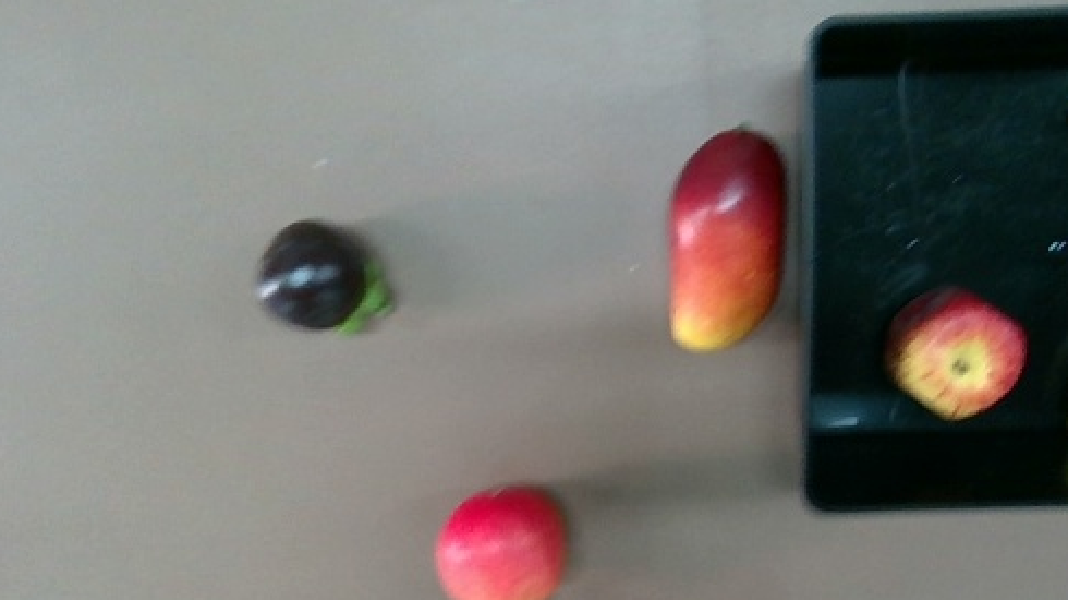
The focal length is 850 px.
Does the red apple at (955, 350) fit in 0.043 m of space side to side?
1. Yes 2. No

2

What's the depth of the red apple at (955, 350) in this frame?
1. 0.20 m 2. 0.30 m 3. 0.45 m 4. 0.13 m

3

